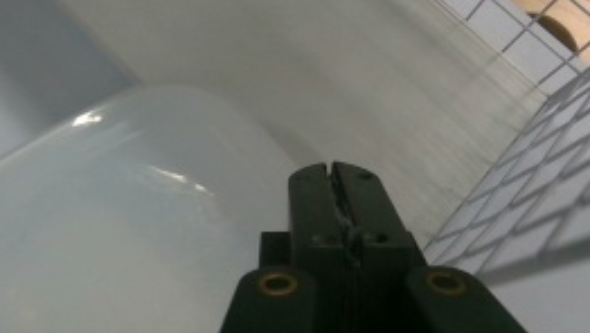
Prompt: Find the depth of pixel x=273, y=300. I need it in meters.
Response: 0.068 meters.

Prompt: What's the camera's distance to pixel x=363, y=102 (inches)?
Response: Approximately 9.2 inches.

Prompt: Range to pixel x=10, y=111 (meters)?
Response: Somewhere near 0.212 meters.

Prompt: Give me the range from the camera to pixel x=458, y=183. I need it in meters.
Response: I'd say 0.227 meters.

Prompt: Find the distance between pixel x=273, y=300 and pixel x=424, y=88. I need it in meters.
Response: I get 0.196 meters.

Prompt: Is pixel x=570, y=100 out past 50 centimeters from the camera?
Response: no

